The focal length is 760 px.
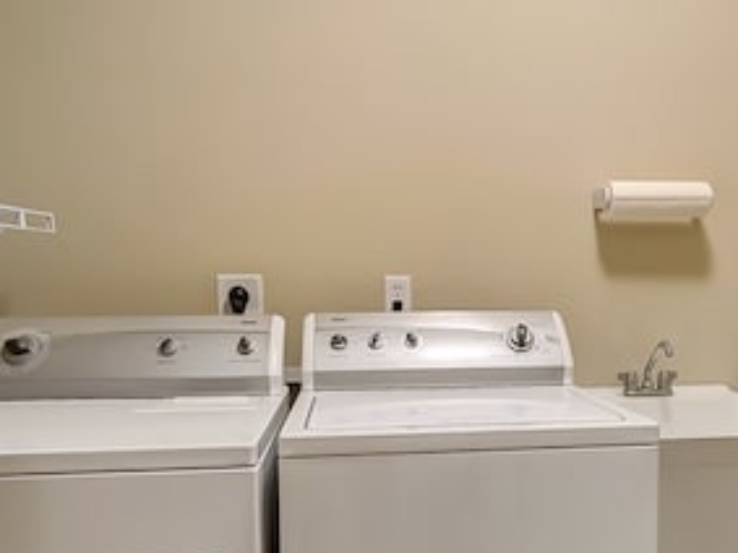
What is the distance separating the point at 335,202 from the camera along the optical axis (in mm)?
2075

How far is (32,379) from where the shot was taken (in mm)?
1750

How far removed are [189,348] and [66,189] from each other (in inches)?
24.0

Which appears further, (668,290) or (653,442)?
(668,290)

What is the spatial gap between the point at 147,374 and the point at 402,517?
0.75 meters

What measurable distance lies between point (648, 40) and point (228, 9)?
44.3 inches

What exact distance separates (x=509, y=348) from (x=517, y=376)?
0.07 m

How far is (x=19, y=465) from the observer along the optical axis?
1209 mm

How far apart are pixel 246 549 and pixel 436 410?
47 centimetres

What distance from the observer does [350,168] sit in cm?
208

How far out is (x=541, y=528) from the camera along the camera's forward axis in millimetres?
1253

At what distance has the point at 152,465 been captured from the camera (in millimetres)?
1214

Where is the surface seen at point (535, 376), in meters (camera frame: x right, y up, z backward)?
(0.41, -0.25, -1.81)

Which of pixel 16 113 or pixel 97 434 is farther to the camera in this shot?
pixel 16 113

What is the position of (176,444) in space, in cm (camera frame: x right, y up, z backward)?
(-30, -27, -124)

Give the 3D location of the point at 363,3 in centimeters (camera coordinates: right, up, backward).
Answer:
(0, 71, -207)

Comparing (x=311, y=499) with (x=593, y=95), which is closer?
(x=311, y=499)

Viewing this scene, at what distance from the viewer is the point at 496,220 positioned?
2080mm

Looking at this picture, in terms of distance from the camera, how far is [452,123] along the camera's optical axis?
81.9 inches

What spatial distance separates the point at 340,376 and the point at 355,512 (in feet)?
1.85

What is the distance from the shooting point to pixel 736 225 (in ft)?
6.84
